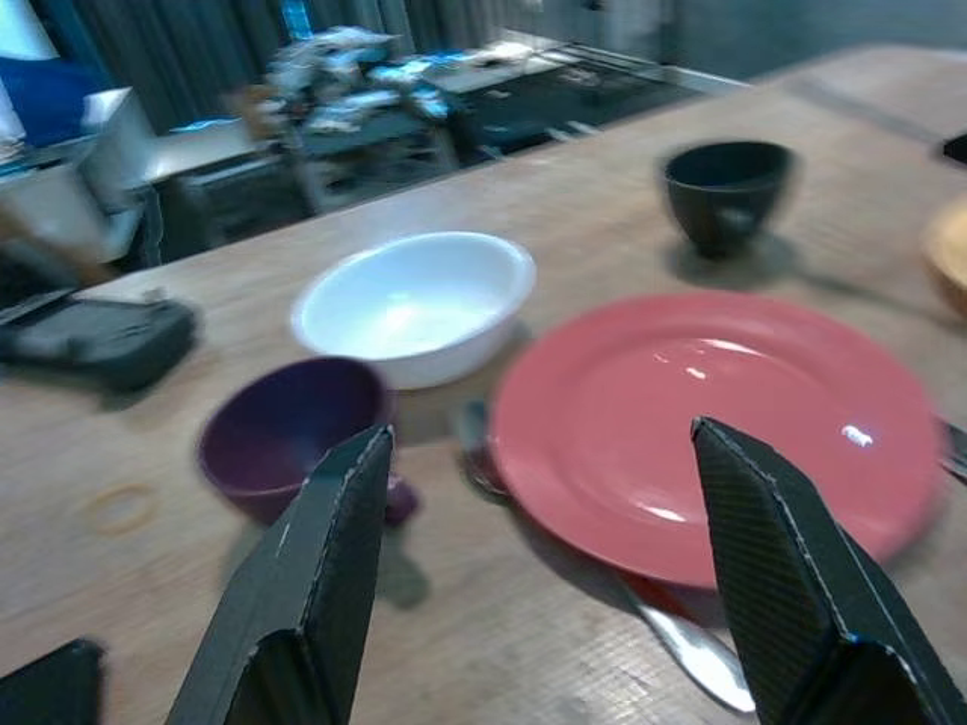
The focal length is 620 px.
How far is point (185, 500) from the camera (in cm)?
36.3
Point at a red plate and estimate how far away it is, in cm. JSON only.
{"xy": [599, 404], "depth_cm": 35.3}
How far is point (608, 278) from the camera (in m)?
0.477
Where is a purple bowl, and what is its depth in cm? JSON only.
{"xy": [239, 453], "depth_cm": 31.5}
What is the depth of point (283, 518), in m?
0.081
